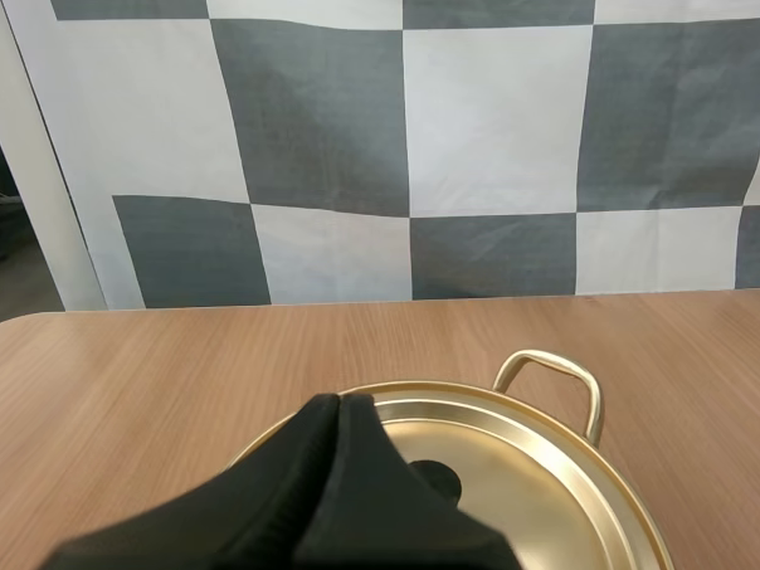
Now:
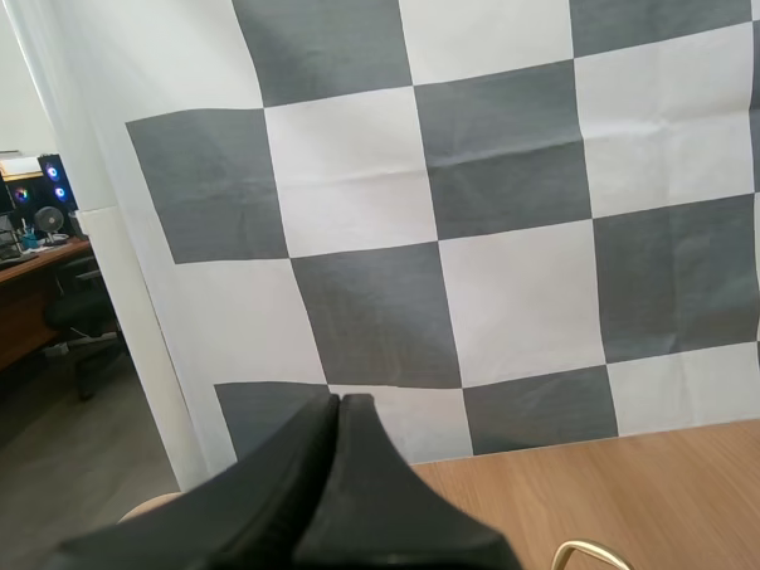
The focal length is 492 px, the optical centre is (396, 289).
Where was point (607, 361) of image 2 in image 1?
[577, 209]
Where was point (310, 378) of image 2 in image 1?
[230, 194]
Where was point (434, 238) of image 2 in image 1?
[398, 26]
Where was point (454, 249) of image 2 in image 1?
[421, 44]
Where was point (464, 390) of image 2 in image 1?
[412, 221]
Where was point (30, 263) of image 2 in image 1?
out of view
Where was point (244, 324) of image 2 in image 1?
[150, 113]
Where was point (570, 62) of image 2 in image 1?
out of view
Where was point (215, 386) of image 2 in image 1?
[114, 198]
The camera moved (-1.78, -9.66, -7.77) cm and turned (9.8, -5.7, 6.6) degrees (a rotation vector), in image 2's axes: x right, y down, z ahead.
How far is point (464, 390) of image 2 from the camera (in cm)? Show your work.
In image 1: (412, 221)
Lens distortion: small
Corrected for the turn = (412, 221) rotated by (-9.8, 5.7, -6.6) degrees = (458, 301)
Disparity in y = 301 - 390 = -89 px
Pixels from centre = 301 - 289 = 12 px
Depth = (focal length × move down - pixels from centre × move ahead) / disparity = (492 × (-9.66) - 12 × (-7.77)) / (-89) = (-4752.72 - (-93.24)) / (-89) = -4659.48 / (-89) = 52.4 cm
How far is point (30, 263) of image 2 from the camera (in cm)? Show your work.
In image 1: out of view, so can't triangulate
Depth ≈ 237.1 cm
